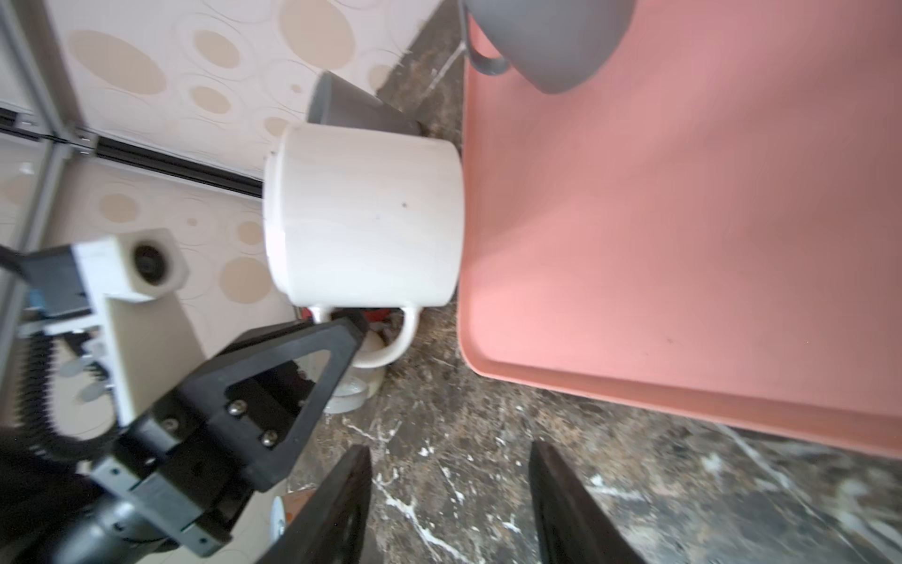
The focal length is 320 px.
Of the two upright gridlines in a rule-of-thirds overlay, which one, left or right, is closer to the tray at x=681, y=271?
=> right
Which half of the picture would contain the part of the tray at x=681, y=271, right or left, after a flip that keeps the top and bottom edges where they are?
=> left
